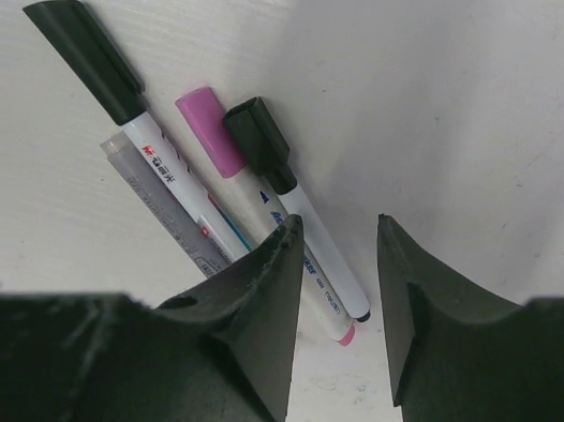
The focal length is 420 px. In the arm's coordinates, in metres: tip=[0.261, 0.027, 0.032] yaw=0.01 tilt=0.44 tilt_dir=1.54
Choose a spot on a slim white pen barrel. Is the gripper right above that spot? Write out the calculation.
Slim white pen barrel: at (144, 133)
Going straight down, the gripper lands at: (340, 203)
Offset right in the picture ≈ -0.067 m
Offset up in the picture ≈ 0.033 m
Picture right, in the arm's axes = (cos(yaw), sin(yaw)) = (cos(0.01), sin(0.01)) = (1.000, 0.010)
Picture up, in the arm's axes = (-sin(yaw), cos(yaw)) = (-0.010, 1.000)
Move = offset right × picture right + offset up × picture up = -0.067 × (1.000, 0.010) + 0.033 × (-0.010, 1.000) = (-0.067, 0.032) m
Target = tip + move = (0.261, 0.027) + (-0.067, 0.032) = (0.194, 0.059) m
Distance to move = √((-0.067)² + 0.032²) = 0.074 m
Lined up (within 0.02 m)? 0.074 ≥ 0.02, so no
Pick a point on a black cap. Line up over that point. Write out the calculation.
Black cap: at (65, 21)
Going straight down, the gripper lands at: (340, 203)
Offset right in the picture ≈ -0.083 m
Offset up in the picture ≈ 0.068 m
Picture right, in the arm's axes = (cos(yaw), sin(yaw)) = (cos(0.01), sin(0.01)) = (1.000, 0.010)
Picture up, in the arm's axes = (-sin(yaw), cos(yaw)) = (-0.010, 1.000)
Move = offset right × picture right + offset up × picture up = -0.083 × (1.000, 0.010) + 0.068 × (-0.010, 1.000) = (-0.084, 0.067) m
Target = tip + move = (0.261, 0.027) + (-0.084, 0.067) = (0.177, 0.094) m
Distance to move = √((-0.084)² + 0.067²) = 0.107 m
Lined up before the move (within 0.02 m)? 0.107 ≥ 0.02, so no
